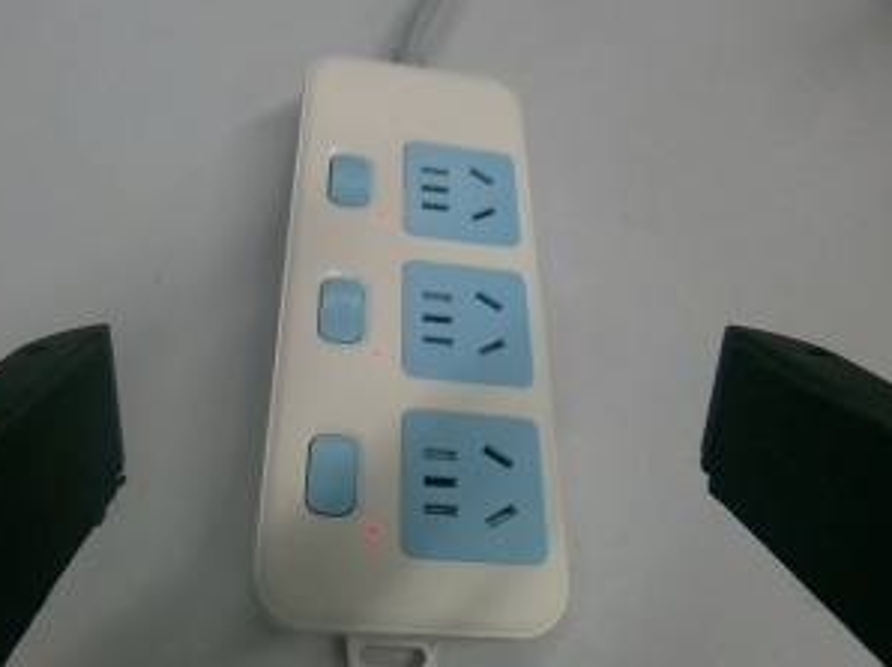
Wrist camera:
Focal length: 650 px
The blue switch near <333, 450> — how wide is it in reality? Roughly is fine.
1cm
